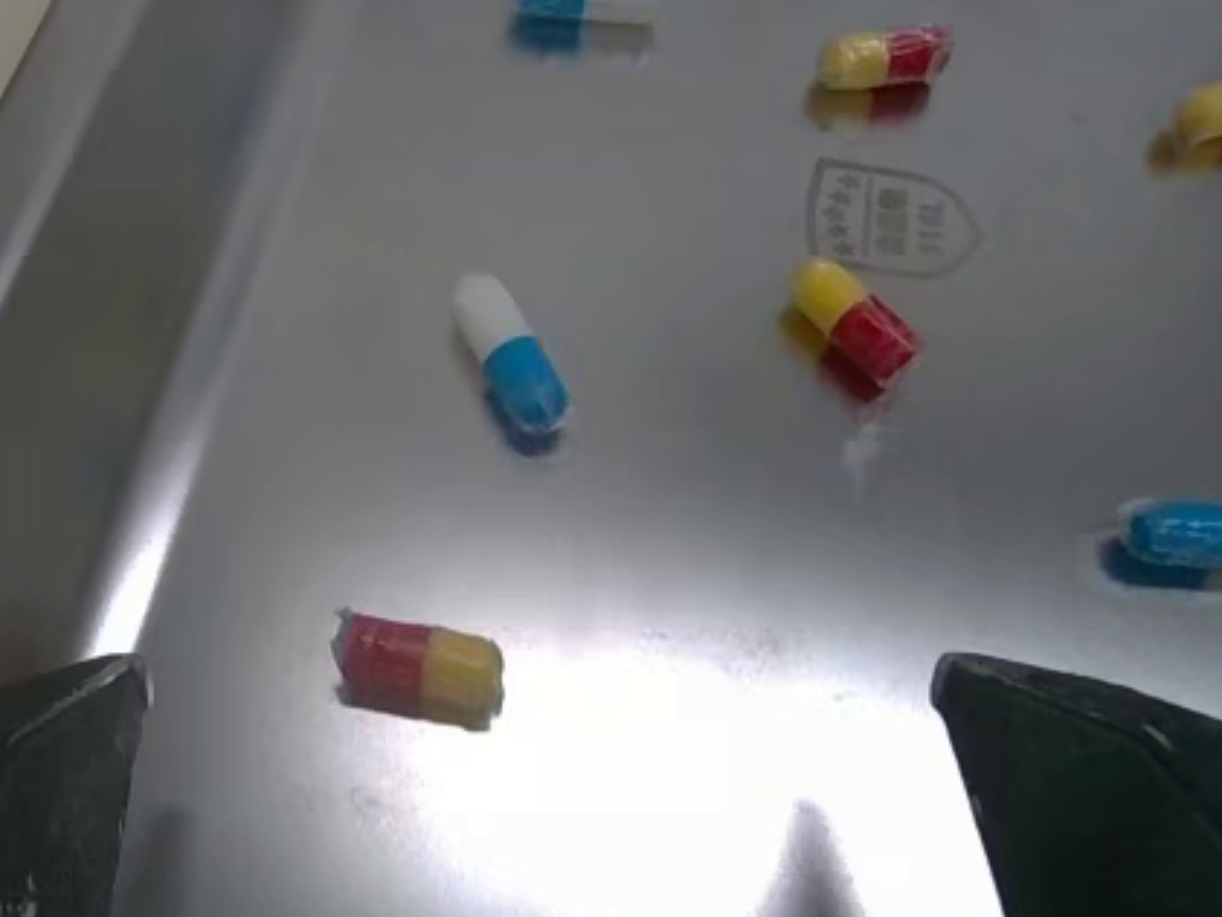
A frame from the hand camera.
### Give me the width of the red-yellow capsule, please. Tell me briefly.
The red-yellow capsule measures 0.01 meters across.

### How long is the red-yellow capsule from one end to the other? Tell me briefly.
The longest side of the red-yellow capsule is approximately 0.02 meters.

